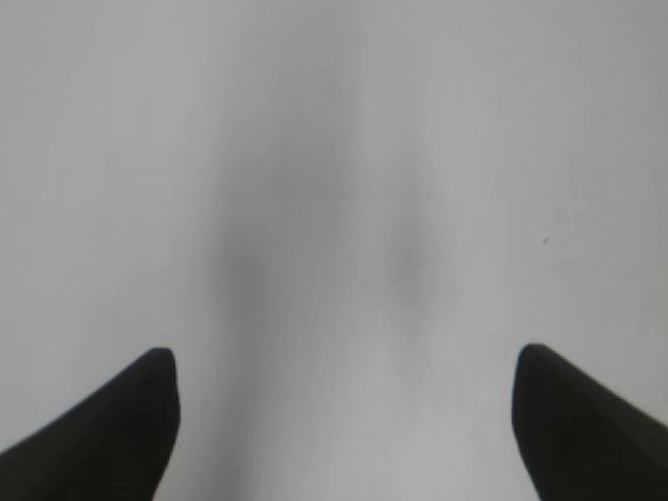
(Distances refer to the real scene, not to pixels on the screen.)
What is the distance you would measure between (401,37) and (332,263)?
0.507 ft

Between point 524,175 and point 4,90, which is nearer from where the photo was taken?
point 524,175

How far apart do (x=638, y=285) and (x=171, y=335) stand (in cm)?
28.5

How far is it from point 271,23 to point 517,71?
0.534 feet

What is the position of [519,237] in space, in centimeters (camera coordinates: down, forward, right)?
(0.3, 31.1, 11.2)

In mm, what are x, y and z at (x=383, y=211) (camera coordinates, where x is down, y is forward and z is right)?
(-14, 322, 31)

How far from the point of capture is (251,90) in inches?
13.49

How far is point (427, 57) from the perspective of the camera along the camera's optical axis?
332mm

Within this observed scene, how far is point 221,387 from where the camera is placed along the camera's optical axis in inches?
12.85

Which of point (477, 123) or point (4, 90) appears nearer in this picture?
point (477, 123)

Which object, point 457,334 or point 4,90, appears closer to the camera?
point 457,334

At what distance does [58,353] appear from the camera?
33.8 centimetres

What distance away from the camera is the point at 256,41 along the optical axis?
1.138 ft

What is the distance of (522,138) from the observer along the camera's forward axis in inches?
12.46

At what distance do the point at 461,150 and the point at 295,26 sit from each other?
0.139 metres

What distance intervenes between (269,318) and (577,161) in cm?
21.2

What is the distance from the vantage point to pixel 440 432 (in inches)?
12.16

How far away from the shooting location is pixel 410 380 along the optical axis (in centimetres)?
31.3

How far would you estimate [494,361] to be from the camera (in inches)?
12.16

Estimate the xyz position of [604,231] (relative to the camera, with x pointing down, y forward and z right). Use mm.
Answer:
(-1, 306, 160)

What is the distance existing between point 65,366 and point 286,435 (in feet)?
0.497
